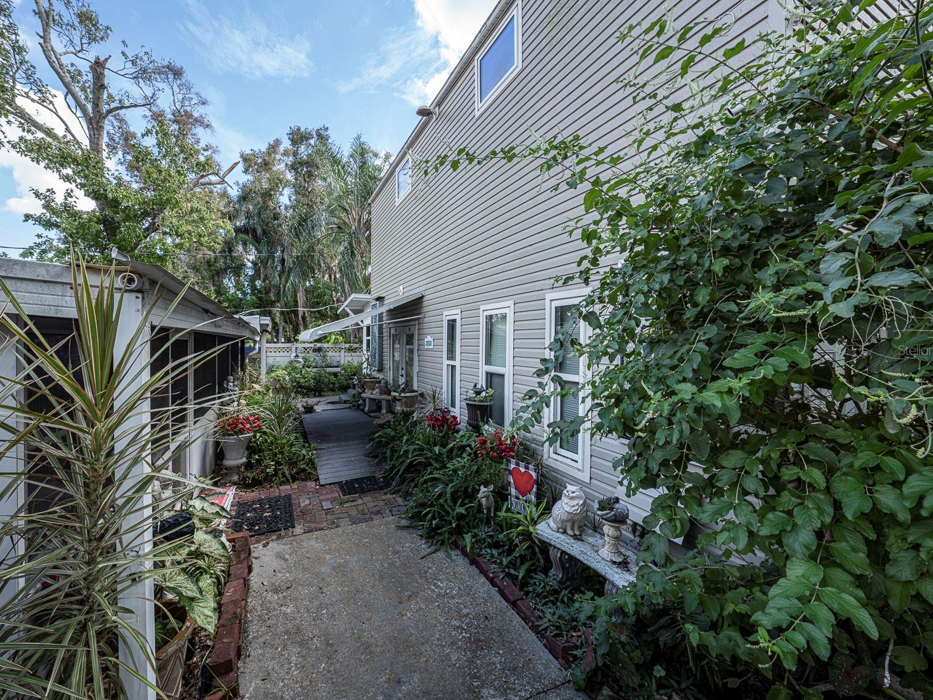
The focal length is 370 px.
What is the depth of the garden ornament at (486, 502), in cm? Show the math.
Edge pixels: (483, 485), (488, 516)
Actual size ~ 32.7 cm
Apparent size = sqrt((488 - 483)**2 + (516 - 485)**2) = 31 px
Distance = focal length * actual size / apparent size = 370 * 32.7 / 31 = 390.3 cm
